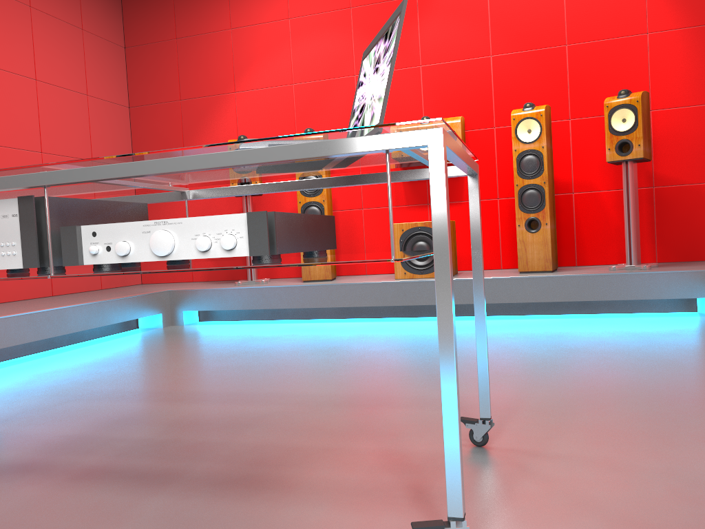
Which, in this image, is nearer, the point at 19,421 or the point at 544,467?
the point at 544,467

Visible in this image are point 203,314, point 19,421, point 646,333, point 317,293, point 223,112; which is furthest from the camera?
point 223,112

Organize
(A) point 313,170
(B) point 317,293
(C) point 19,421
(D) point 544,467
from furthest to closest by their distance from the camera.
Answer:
(B) point 317,293 > (C) point 19,421 > (A) point 313,170 > (D) point 544,467

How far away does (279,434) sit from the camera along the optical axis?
165cm

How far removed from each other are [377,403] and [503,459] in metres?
0.60

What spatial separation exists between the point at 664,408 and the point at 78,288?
4040 millimetres

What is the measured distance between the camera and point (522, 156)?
3750mm

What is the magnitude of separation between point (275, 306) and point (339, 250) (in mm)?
883

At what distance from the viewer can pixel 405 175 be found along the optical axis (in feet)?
4.83

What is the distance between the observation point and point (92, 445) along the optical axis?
1.65m

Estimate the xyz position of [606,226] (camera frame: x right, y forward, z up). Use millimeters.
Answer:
(1709, 4113, 253)

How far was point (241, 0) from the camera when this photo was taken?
4810 millimetres

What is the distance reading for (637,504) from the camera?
112 cm

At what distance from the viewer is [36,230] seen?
1195 mm

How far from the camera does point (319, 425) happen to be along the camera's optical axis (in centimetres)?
172

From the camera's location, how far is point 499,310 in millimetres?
3775

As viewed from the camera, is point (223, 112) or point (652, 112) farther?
point (223, 112)

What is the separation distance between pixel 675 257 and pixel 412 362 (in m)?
2.43

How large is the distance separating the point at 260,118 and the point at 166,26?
1.16 m

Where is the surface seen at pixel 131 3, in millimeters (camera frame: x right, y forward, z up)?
(-1852, 5109, 2180)

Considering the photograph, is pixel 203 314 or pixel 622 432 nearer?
pixel 622 432

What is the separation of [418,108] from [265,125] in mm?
1225

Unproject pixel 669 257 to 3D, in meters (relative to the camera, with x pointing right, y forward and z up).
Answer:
(2.08, 4.01, 0.04)
